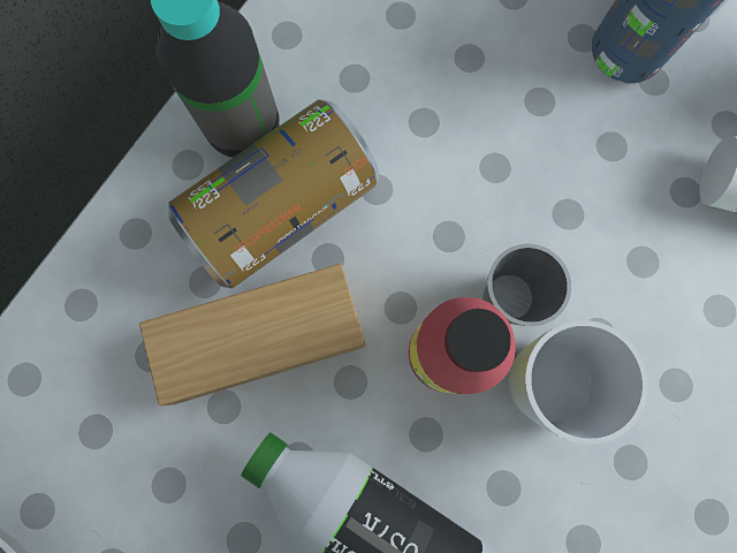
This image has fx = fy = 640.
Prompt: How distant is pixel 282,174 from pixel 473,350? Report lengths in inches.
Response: 6.1

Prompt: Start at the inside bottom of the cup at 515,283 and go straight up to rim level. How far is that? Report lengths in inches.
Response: 2.1

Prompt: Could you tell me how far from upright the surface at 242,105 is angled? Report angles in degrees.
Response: 0

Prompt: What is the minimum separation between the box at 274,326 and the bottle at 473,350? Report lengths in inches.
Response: 1.1

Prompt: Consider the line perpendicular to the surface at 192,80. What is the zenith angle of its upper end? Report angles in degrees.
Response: 64

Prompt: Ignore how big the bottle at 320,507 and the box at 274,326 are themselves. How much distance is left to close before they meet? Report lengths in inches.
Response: 1.3

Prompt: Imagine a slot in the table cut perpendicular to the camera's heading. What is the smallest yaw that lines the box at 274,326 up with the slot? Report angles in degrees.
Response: 17

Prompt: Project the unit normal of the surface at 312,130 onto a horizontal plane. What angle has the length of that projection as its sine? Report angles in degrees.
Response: 14

